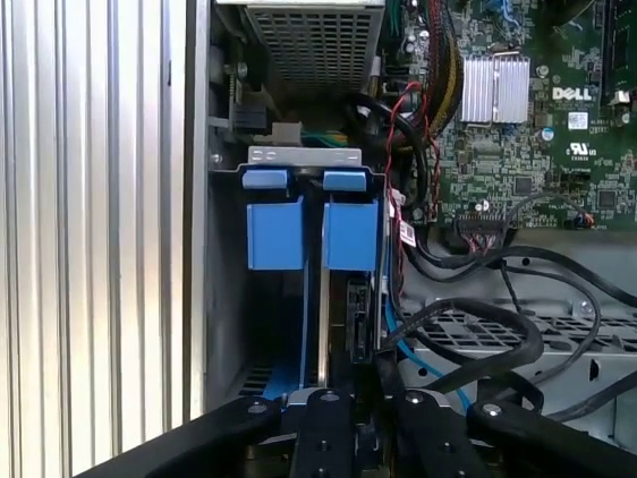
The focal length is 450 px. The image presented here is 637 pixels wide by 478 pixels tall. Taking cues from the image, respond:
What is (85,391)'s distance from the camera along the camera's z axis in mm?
337

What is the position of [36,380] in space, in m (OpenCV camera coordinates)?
(-0.211, 0.106, 0.337)

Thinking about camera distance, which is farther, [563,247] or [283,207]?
[563,247]

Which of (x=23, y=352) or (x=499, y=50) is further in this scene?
(x=23, y=352)

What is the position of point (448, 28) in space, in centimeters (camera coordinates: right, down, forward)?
(6.9, -11.1, 23.3)

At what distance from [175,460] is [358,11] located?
156 millimetres

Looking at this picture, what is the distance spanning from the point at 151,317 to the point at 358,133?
202 mm

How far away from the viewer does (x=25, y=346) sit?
13.25 inches

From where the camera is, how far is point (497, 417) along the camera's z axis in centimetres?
10.1

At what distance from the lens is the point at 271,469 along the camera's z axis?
0.100 metres

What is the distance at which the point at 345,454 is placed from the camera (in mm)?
85

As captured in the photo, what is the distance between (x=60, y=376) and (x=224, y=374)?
20.1 centimetres

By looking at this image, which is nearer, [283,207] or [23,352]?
[283,207]

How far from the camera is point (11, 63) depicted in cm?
32.9

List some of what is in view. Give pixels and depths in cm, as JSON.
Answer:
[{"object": "disk", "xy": [351, 237], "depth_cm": 17.6}, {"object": "black plug", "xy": [358, 321], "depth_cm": 18.4}]

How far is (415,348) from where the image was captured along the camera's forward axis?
219mm

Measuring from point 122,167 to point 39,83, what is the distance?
0.087 m

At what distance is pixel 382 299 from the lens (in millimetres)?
200
